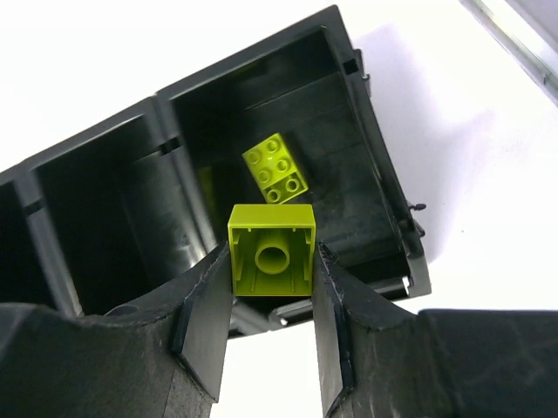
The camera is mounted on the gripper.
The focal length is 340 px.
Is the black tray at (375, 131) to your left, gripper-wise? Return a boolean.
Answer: false
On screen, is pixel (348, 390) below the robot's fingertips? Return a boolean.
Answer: true
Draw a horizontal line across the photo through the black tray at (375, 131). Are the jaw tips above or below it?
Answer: below
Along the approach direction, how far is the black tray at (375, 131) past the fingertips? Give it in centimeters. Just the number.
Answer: 6.5
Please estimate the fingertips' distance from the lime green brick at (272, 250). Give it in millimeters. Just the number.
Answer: 6
